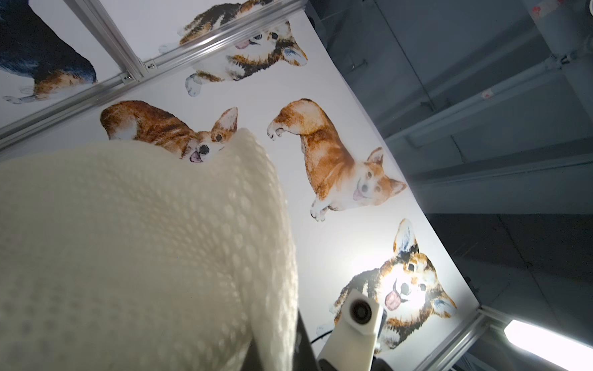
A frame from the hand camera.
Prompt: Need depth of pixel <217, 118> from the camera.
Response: roughly 61.9 centimetres

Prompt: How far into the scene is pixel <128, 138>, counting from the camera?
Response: roughly 55.4 centimetres

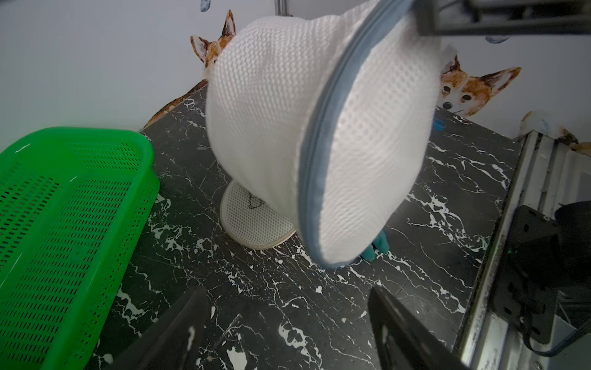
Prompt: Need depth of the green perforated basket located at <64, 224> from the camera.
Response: roughly 38.7 centimetres

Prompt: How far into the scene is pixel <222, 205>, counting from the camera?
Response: roughly 39.5 centimetres

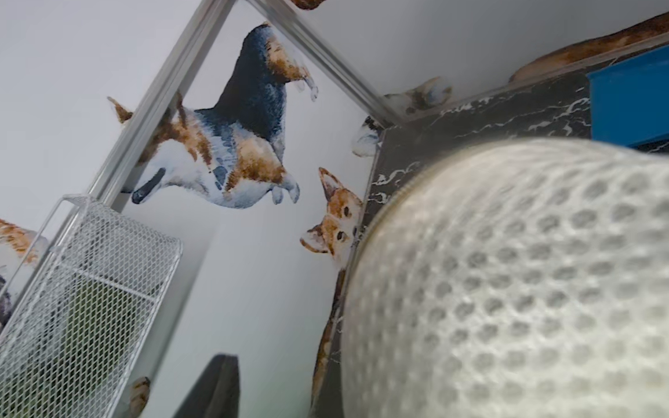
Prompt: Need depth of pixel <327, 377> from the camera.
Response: roughly 65.9 centimetres

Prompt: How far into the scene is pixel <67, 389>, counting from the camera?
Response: roughly 33.7 centimetres

